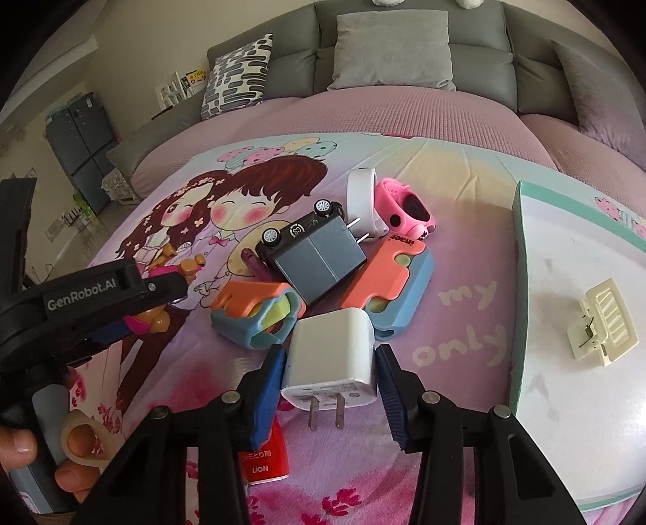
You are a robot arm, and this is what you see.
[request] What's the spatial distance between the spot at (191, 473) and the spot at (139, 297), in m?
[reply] 0.110 metres
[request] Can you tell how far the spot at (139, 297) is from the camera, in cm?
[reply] 8.8 centimetres
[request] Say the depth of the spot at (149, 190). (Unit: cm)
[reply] 83.4 centimetres
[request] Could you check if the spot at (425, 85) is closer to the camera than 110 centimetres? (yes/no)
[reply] yes
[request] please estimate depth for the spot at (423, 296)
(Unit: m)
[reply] 0.150 metres
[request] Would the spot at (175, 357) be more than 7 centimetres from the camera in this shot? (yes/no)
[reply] yes
